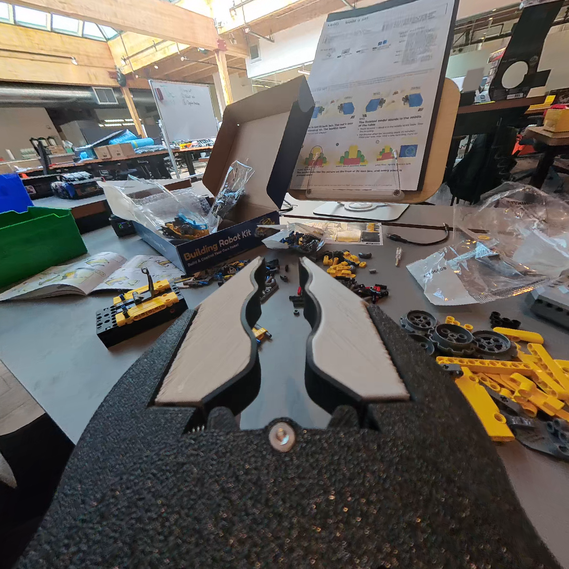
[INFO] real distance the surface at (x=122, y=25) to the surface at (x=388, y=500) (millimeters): 7388
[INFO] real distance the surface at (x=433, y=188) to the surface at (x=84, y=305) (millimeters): 661
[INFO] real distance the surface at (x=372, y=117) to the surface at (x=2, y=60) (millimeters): 8313
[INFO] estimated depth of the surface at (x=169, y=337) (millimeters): 81
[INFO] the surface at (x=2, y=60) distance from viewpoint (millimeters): 4773
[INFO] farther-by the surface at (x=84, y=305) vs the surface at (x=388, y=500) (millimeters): 342
